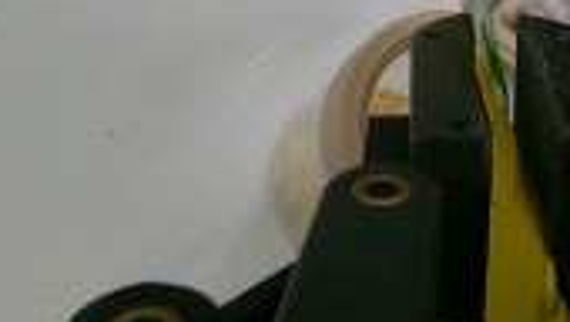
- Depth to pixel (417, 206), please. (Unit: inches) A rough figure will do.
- approximately 3 inches
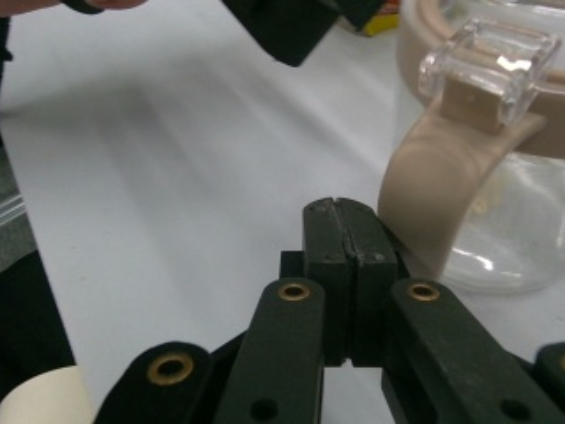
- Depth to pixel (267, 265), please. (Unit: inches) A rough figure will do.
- approximately 6 inches
